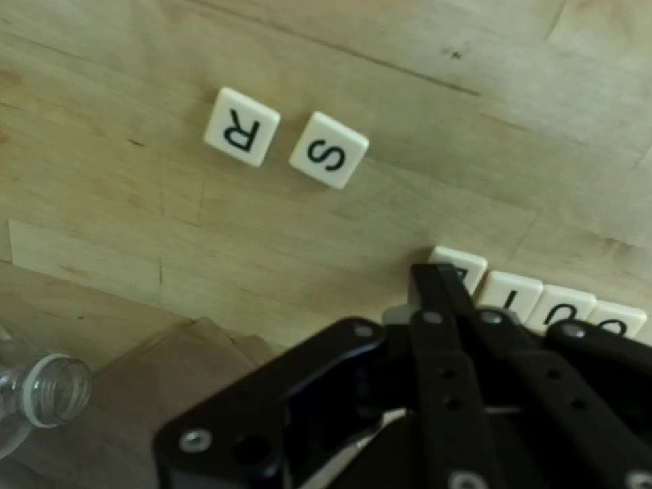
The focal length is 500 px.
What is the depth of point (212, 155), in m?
0.16
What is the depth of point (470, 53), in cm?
13.2
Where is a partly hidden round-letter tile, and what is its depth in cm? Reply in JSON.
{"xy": [621, 317], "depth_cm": 17.4}
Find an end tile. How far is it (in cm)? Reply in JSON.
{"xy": [462, 261], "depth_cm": 17.0}
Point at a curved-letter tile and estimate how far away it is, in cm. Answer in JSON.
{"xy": [559, 306], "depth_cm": 17.4}
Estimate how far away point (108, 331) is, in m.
0.22
